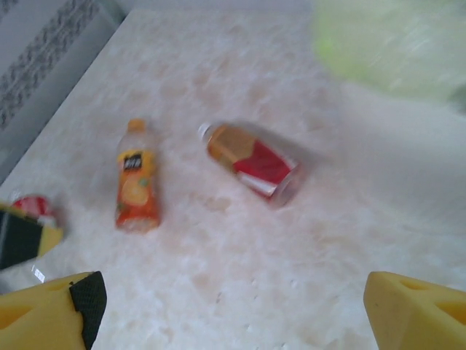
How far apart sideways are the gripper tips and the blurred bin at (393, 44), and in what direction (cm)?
Right: 7.8 centimetres.
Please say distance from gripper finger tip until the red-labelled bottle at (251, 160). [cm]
29.8 centimetres.
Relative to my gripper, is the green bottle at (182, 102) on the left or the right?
I can't find the green bottle in this picture.
